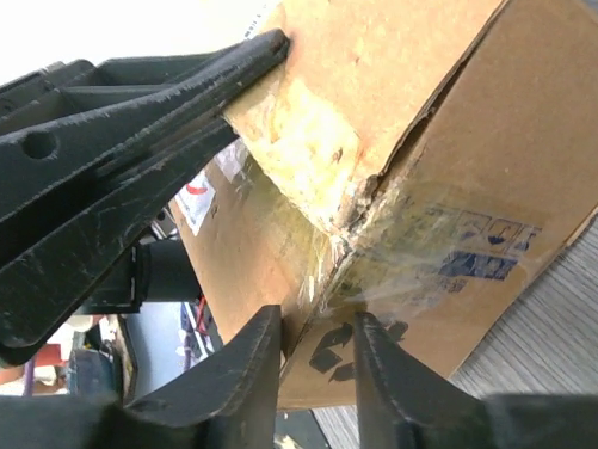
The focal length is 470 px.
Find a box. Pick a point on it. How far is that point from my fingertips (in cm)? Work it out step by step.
Where the fingertips would meet: at (316, 322), depth ≈ 14.9 cm
Box: at (447, 128), depth ≈ 10.6 cm
Ahead = object depth - fingertip depth = 10.6 - 14.9 = -4.3 cm
Right of the fingertips ≈ 3.0 cm
Down from the fingertips ≈ -4.9 cm
Distance = sqrt(ahead^2 + right^2 + down^2) = sqrt((-4.3)^2 + 3.0^2 + (-4.9)^2) = 7.2 cm
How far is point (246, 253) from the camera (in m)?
0.175
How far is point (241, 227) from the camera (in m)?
0.181
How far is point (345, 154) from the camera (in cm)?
11.7
